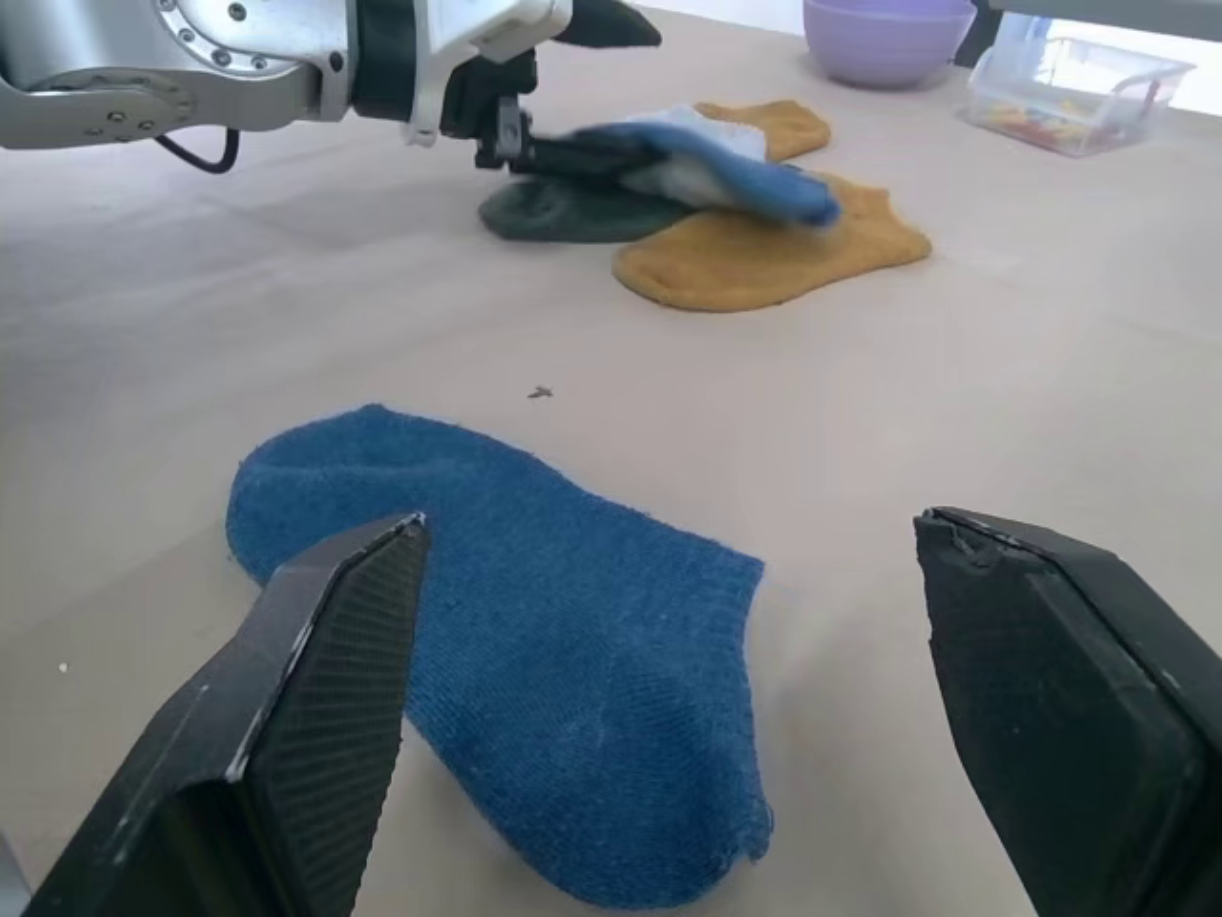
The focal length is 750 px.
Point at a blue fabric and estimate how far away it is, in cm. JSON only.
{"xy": [579, 688], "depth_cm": 16.4}
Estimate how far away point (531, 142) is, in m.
0.350
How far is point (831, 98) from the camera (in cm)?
53.5
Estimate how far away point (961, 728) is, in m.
0.087
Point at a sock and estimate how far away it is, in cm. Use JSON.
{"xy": [718, 262], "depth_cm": 31.9}
